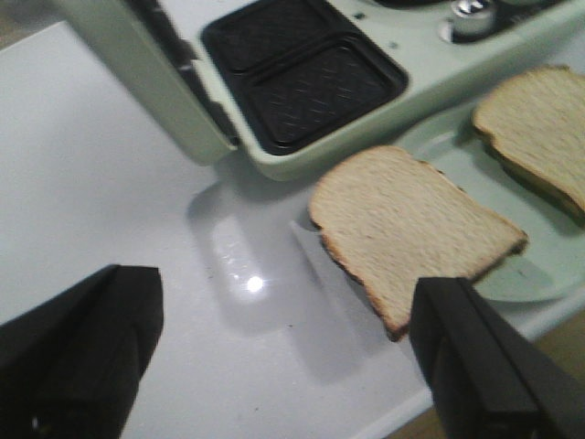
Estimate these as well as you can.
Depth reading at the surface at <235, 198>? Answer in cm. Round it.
43 cm
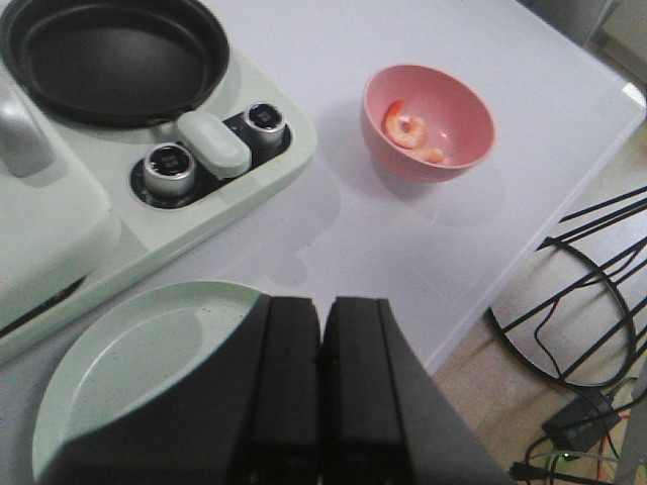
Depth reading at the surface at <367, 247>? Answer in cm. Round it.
44 cm
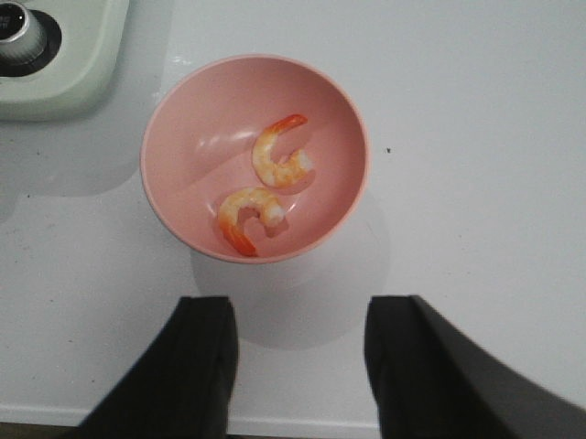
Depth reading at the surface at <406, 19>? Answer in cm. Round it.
37 cm
